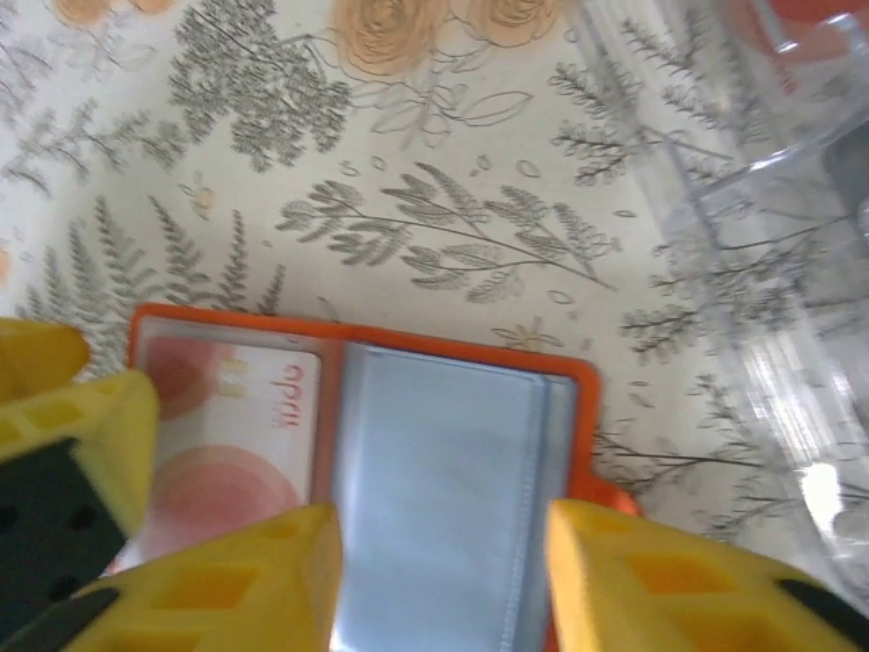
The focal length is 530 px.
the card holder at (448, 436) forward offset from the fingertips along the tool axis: 5.3 centimeters
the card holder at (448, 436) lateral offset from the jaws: 0.2 centimeters to the right
